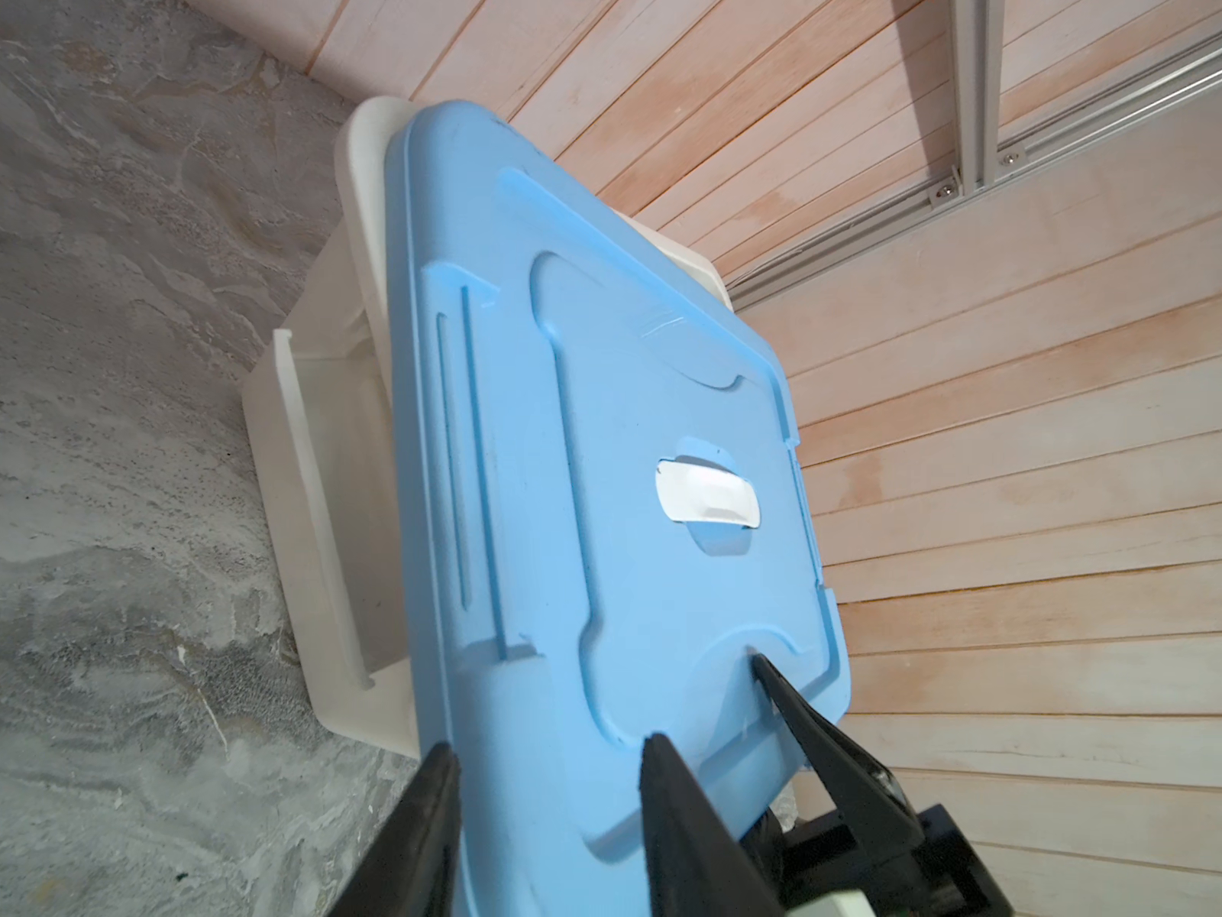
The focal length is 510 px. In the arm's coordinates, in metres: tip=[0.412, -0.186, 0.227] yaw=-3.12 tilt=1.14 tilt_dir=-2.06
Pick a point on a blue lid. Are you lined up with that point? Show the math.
Blue lid: at (577, 371)
Spot straight below the gripper: (188, 755)
Offset right in the image ≈ 0.042 m
Offset up in the image ≈ 0.116 m
Image right, in the arm's axes = (cos(yaw), sin(yaw)) = (cos(-3.12), sin(-3.12)) = (-1.000, -0.022)
Image up, in the arm's axes = (-sin(yaw), cos(yaw)) = (0.022, -1.000)
Move = offset right · image right + offset up · image up = 0.042 · (-1.000, -0.022) + 0.116 · (0.022, -1.000) = (-0.039, -0.117) m
Target = tip + move = (0.412, -0.186) + (-0.039, -0.117) = (0.373, -0.303) m
Length of the move = √((-0.039)² + (-0.117)²) = 0.123 m
Lined up (within 0.02 m)? 0.123 ≥ 0.02, so no
